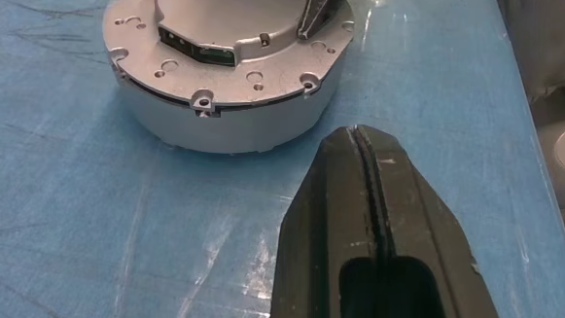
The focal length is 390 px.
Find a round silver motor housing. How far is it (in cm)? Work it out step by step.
Location: (217, 73)
Edges: (108, 53), (343, 53)
Apparent span = 343 - 108 = 235 px
Actual span ≈ 8.0 cm
Distance = focal length × actual span / apparent span = 390 × 8.0 / 235 = 13.3 cm
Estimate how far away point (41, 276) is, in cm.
11.4
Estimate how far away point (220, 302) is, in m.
0.116
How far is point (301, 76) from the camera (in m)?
0.129
